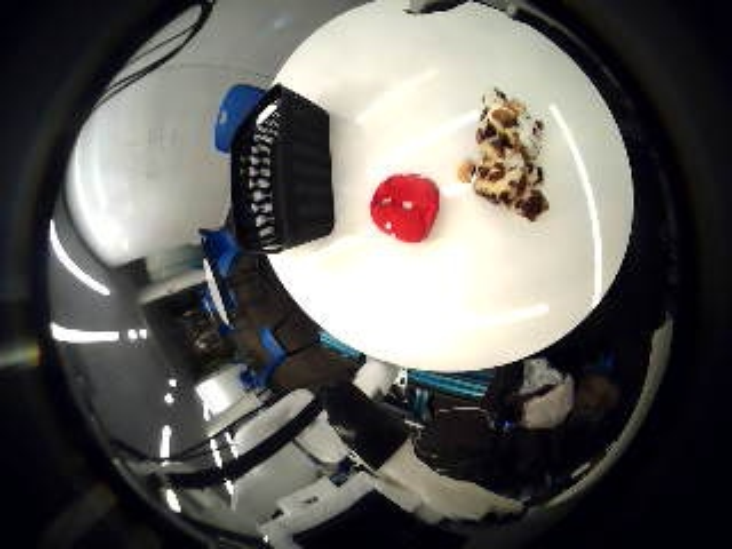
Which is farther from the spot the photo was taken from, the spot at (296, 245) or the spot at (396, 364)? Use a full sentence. For the spot at (296, 245) versus the spot at (396, 364), the deeper object is the spot at (396, 364).
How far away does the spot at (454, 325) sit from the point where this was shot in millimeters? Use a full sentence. Along the camera's viewing axis, the spot at (454, 325) is 288 millimetres out.
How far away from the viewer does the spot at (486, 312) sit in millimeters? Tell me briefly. The spot at (486, 312) is at a depth of 249 millimetres.
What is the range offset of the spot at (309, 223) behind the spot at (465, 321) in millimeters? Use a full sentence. Along the optical axis, the spot at (309, 223) is offset behind the spot at (465, 321) by 45 millimetres.
